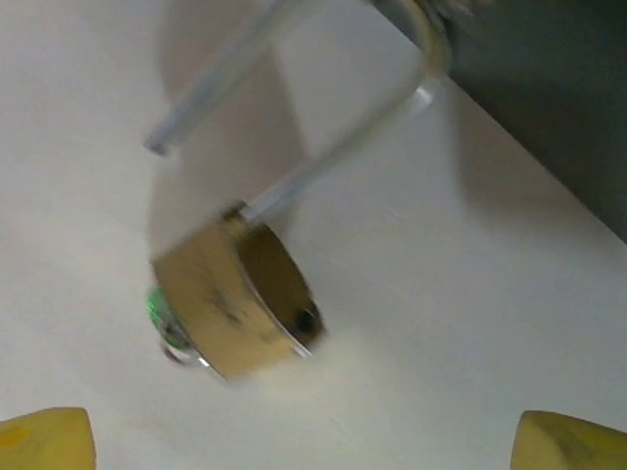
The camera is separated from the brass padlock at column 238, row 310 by 4.3 inches.
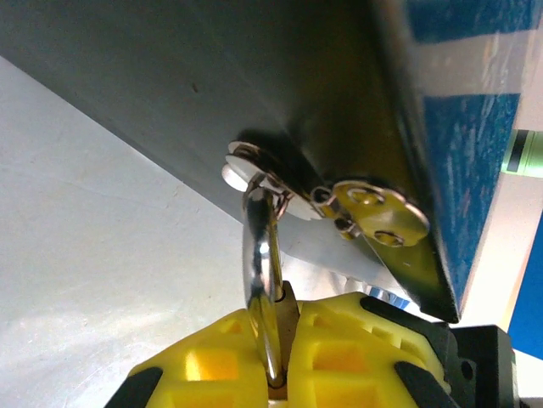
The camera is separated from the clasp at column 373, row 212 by 2.4 inches.
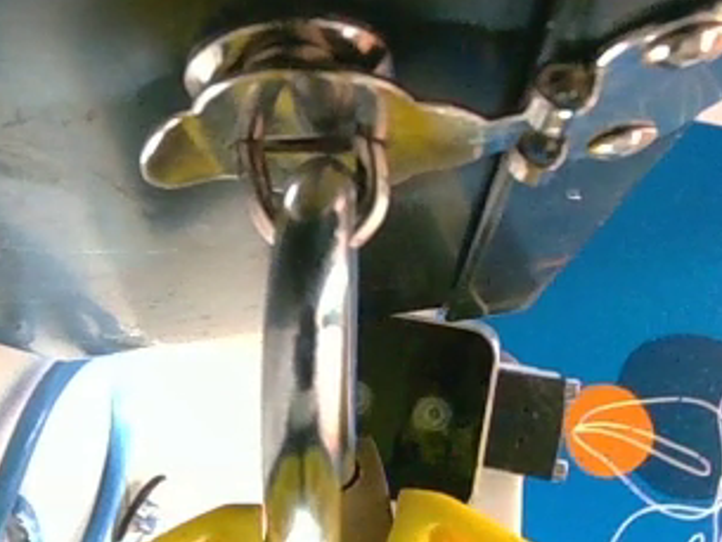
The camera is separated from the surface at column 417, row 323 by 8.3 inches.
